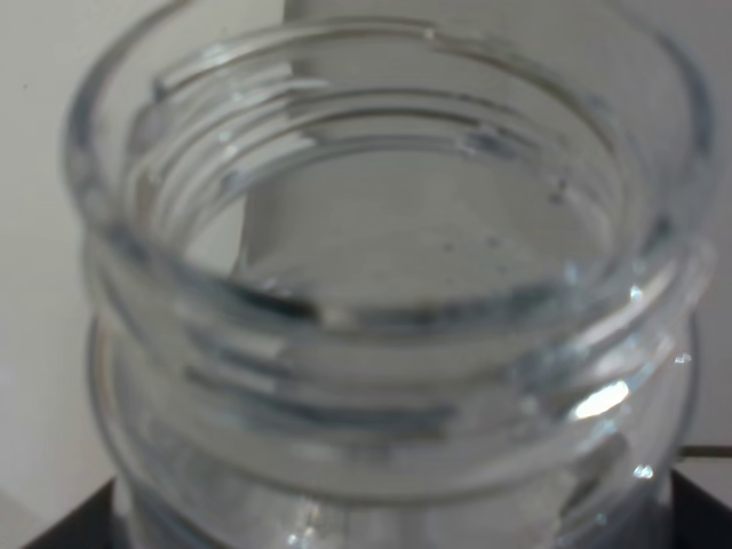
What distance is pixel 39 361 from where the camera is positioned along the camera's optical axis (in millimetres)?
237

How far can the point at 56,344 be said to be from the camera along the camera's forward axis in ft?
0.795

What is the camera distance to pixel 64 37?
0.242 metres

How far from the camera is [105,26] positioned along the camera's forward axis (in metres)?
0.254

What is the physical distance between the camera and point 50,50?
23.9 centimetres

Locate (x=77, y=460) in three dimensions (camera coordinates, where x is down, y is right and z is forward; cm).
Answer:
(6.4, -10.1, 24.6)

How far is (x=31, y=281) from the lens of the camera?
23.6 cm

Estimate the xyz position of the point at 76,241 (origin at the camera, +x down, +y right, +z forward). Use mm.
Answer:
(-13, -102, 247)

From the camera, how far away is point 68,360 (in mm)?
245

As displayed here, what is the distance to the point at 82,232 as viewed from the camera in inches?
9.78

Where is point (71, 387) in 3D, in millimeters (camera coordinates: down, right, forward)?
(38, -103, 246)

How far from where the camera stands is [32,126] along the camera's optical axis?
0.771ft
